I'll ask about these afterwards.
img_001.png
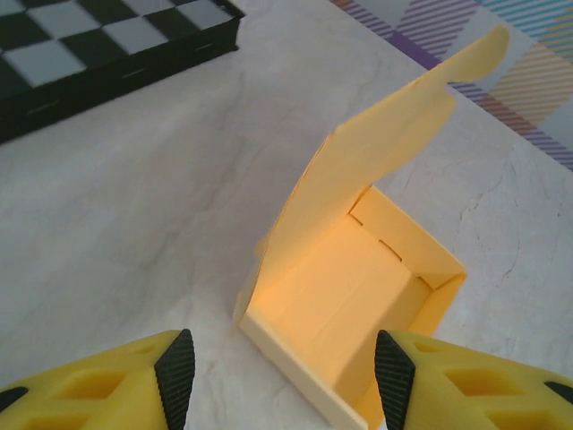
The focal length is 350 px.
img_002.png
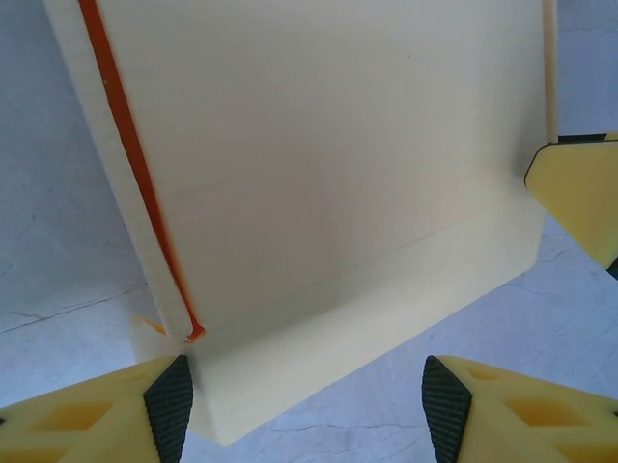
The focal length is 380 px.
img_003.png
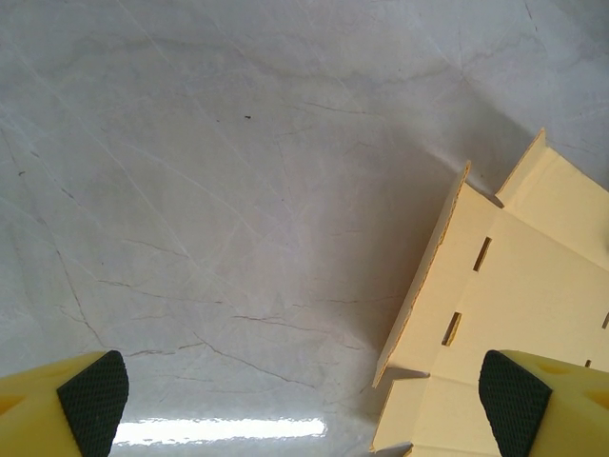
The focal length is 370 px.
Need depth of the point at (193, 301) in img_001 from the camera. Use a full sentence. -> The distance between the lens and the point at (193, 301) in img_001 is 24.4 cm.
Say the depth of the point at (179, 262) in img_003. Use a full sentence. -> The distance from the camera to the point at (179, 262) in img_003 is 14.7 cm.
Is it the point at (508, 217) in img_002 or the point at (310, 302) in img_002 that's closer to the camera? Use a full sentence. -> The point at (508, 217) in img_002 and the point at (310, 302) in img_002 differ in depth, and the closer of them is the point at (310, 302) in img_002.
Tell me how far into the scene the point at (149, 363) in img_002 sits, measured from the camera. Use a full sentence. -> The z-distance from the camera to the point at (149, 363) in img_002 is 8.4 cm.
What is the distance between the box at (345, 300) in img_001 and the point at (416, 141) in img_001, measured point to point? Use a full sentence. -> In the real scene, the box at (345, 300) in img_001 and the point at (416, 141) in img_001 are separated by 13.0 cm, point to point.
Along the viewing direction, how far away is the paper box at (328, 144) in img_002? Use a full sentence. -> The paper box at (328, 144) in img_002 lies at roughly 9.8 cm from the camera.
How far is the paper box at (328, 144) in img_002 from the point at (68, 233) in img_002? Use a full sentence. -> A straight line from the paper box at (328, 144) in img_002 to the point at (68, 233) in img_002 would be 7.9 cm long.
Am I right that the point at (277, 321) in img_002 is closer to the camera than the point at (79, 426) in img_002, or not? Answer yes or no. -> no
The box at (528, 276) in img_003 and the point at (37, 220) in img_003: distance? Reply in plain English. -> Straight-line distance, the box at (528, 276) in img_003 to the point at (37, 220) in img_003: 25.5 cm.
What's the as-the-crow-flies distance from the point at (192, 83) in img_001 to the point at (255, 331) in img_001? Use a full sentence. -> The point at (192, 83) in img_001 and the point at (255, 331) in img_001 are 25.6 cm apart.
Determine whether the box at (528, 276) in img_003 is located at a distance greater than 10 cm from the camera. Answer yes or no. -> yes
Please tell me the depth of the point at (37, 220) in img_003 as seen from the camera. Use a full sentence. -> The camera is separated from the point at (37, 220) in img_003 by 12.6 cm.
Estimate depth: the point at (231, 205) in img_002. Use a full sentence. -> Along the camera's viewing axis, the point at (231, 205) in img_002 is 8.8 cm out.
